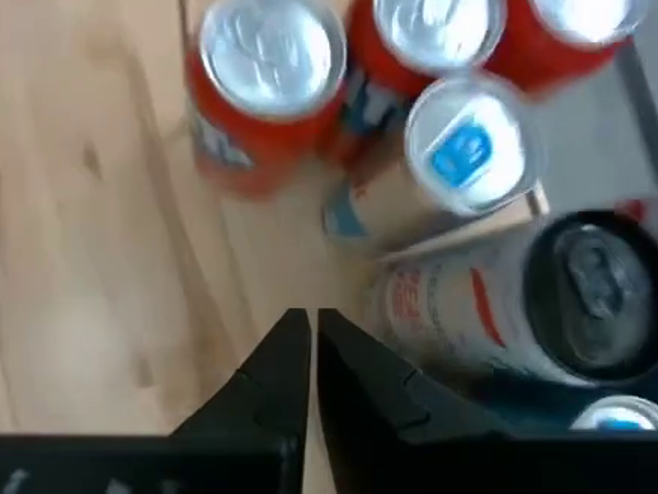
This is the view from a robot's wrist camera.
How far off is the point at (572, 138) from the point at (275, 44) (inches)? ~56.3 in
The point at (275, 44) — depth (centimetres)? I'd estimate 17.7 cm.
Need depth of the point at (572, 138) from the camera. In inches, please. Maybe 55.7 in.
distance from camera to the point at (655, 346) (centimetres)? Roughly 16.1 cm.
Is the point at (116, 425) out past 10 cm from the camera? yes
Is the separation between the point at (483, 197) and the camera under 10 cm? no
